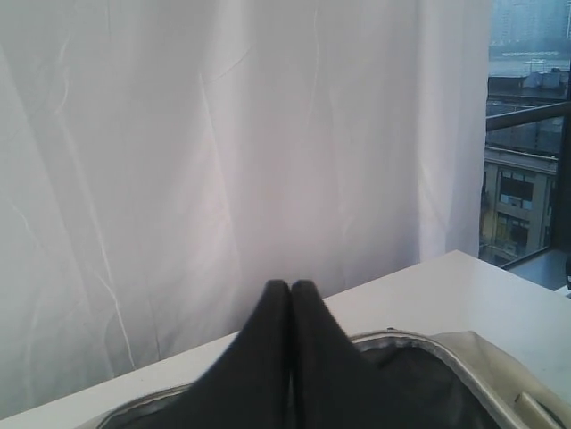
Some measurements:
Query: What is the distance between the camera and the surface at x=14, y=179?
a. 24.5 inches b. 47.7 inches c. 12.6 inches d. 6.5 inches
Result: a
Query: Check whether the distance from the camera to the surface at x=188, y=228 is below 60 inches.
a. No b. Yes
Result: b
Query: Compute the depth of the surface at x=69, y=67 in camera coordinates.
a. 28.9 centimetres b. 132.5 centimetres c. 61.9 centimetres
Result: c
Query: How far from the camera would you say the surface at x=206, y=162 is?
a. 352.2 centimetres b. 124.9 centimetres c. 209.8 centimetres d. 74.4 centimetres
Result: d
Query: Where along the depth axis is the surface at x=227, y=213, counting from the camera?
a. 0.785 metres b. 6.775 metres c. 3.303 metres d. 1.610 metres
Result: a
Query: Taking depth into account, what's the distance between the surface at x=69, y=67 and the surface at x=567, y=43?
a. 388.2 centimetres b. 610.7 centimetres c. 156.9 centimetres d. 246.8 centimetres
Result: d
